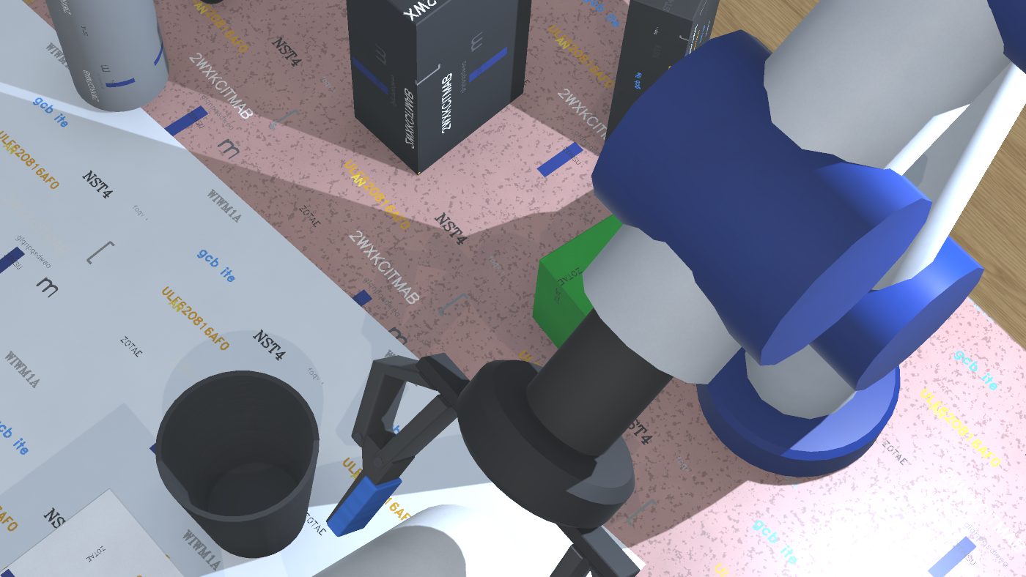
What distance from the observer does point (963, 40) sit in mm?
578

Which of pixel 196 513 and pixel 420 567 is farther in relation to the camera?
pixel 196 513

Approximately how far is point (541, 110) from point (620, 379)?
450mm

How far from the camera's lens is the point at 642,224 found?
62.4 centimetres

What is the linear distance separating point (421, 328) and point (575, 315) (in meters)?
0.11

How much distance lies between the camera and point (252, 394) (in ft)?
2.88

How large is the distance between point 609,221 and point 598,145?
127 millimetres

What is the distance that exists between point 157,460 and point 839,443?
38.6 cm

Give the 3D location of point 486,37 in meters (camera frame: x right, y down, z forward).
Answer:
(-0.016, -0.152, 0.975)

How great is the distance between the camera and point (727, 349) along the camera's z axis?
0.64m

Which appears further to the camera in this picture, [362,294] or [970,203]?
[970,203]

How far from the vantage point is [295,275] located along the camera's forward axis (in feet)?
3.29

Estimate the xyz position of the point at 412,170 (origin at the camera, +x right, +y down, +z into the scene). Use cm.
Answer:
(-6.5, -7.7, 104.2)

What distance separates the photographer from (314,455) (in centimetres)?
84.4

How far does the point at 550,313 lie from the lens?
0.97m

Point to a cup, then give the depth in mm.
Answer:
(241, 460), 936 mm

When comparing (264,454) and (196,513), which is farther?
(264,454)

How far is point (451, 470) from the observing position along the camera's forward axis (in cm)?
95.0
